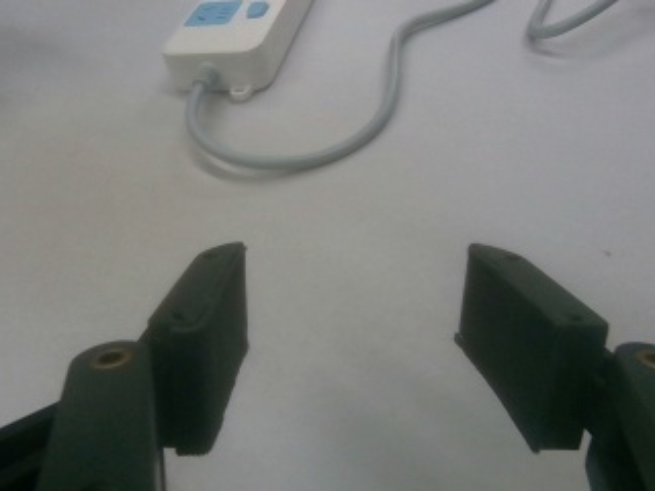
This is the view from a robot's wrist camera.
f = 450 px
Between the surface at (355, 129) and the surface at (142, 449), the one that lies farther from the camera is the surface at (355, 129).
The surface at (142, 449) and the surface at (369, 68) are 280 mm apart.
From the viewpoint of this photo, the surface at (277, 455) is 153 mm away.
